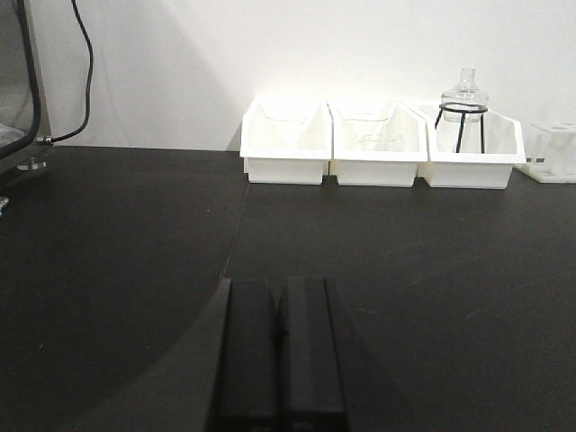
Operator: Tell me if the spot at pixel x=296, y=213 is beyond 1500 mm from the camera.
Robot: No.
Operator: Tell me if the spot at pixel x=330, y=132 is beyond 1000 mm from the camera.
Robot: No.
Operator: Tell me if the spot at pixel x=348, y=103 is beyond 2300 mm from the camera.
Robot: No.
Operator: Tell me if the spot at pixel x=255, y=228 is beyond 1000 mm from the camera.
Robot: No.
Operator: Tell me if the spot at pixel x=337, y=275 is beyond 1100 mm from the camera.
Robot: No.
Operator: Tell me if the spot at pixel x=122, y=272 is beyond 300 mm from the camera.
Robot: Yes.
